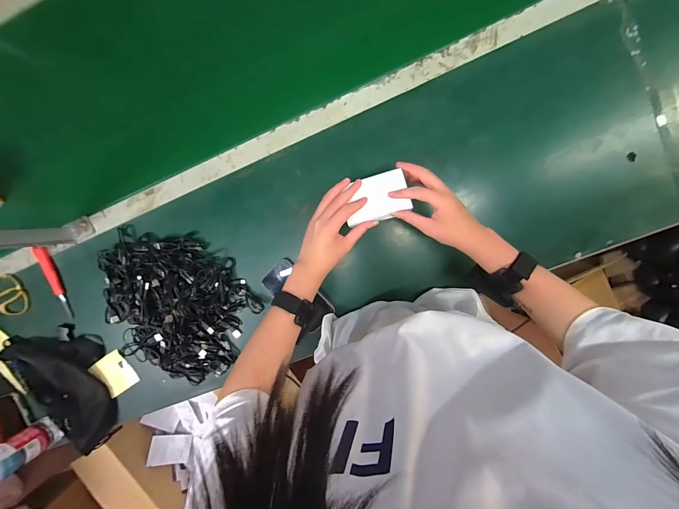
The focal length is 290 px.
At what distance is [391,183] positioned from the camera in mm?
420

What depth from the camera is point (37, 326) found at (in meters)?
0.63

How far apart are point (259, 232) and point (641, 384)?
0.54m

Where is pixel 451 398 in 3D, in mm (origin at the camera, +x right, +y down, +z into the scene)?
(106, 137, 272)

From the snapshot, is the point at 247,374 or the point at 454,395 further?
the point at 247,374

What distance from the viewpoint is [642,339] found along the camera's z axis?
0.29m

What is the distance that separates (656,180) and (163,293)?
89.9cm

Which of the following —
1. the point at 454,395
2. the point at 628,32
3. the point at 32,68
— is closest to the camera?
the point at 454,395

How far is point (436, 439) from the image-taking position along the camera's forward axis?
0.769ft

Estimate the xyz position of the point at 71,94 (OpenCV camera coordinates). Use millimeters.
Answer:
(-578, -344, 618)

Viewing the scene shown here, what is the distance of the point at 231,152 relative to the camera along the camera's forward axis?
545 mm

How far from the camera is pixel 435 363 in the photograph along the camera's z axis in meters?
0.31

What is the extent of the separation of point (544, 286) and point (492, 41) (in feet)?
1.39

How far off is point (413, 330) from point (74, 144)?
0.84 metres

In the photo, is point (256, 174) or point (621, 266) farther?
point (621, 266)

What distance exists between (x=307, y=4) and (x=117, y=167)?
0.60m

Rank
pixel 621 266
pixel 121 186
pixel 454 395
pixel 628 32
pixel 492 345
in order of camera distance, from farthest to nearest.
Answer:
1. pixel 621 266
2. pixel 121 186
3. pixel 628 32
4. pixel 492 345
5. pixel 454 395

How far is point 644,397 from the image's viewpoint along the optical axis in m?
0.23

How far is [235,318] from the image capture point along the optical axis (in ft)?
1.92

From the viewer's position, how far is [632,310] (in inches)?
44.98

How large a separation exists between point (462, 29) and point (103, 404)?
1209mm

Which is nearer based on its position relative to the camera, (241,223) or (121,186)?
(241,223)

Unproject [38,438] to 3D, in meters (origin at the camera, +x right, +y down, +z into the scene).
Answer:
(-0.636, 0.388, 0.607)
